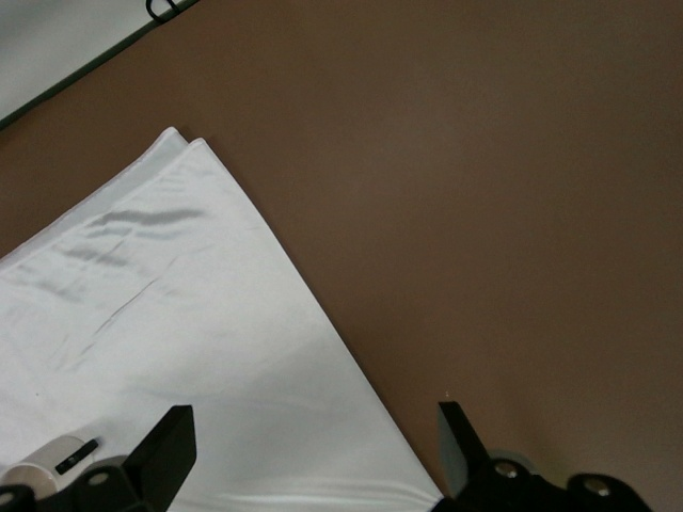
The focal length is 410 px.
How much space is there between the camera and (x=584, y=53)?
59.4cm

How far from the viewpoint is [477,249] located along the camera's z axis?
62.2 centimetres

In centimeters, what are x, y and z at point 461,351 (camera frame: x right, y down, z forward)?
(18.1, 14.4, 63.5)

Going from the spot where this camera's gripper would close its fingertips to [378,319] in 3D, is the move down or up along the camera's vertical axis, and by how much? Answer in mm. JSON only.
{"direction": "down", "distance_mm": 35}

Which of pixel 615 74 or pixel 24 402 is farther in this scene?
pixel 24 402

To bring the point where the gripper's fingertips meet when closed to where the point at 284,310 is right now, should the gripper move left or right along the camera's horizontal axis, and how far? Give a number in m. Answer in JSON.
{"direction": "left", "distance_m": 0.081}

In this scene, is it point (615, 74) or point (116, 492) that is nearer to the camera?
point (116, 492)

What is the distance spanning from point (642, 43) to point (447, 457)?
27.95 inches

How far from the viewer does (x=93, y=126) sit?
627 mm

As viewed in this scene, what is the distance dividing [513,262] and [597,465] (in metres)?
0.349

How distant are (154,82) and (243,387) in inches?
19.18

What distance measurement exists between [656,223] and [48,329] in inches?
37.40

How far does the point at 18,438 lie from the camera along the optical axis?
0.665m

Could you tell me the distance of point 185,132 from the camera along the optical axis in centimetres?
62.3

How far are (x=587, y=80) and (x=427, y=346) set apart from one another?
457 millimetres

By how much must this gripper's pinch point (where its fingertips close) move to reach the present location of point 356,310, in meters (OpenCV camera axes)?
(0.031, 0.022, 0.472)

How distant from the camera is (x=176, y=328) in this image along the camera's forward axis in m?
0.643

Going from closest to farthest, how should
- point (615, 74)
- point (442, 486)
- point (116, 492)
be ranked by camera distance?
point (116, 492) < point (615, 74) < point (442, 486)

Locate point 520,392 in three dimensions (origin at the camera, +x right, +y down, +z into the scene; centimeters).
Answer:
(27.3, 20.8, 63.7)

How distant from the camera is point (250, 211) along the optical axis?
2.056 ft

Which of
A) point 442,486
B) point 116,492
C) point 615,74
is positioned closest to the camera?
point 116,492

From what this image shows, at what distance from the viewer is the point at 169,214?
2.068 ft

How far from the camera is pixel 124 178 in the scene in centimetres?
62.8

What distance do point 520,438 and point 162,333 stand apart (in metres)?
0.584

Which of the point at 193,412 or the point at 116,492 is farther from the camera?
the point at 193,412

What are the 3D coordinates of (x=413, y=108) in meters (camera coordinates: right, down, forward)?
(0.103, -0.221, 0.608)

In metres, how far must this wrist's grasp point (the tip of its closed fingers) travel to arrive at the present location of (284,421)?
0.531
